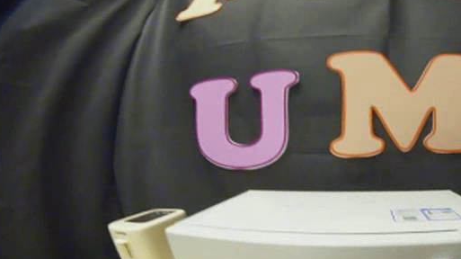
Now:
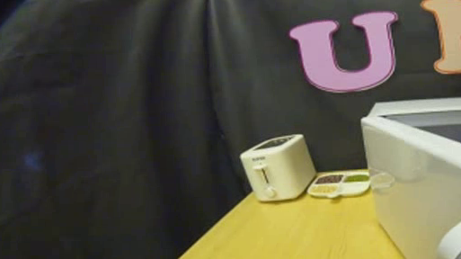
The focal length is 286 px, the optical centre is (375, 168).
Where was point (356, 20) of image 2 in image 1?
[254, 80]
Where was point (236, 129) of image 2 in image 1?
[128, 191]
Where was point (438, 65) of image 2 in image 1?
[336, 146]
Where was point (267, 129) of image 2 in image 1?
[158, 196]
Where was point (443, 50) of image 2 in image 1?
[344, 126]
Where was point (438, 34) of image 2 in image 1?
[342, 104]
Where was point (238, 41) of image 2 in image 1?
[144, 93]
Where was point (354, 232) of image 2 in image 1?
out of view
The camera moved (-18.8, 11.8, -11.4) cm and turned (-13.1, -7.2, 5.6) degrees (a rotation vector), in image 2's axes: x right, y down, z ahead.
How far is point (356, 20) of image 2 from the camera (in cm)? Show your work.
In image 1: (254, 80)
Lens distortion: too large to triangulate
Depth ≈ 68.3 cm
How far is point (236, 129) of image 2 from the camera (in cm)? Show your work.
In image 1: (128, 191)
Lens distortion: too large to triangulate
Depth ≈ 80.9 cm
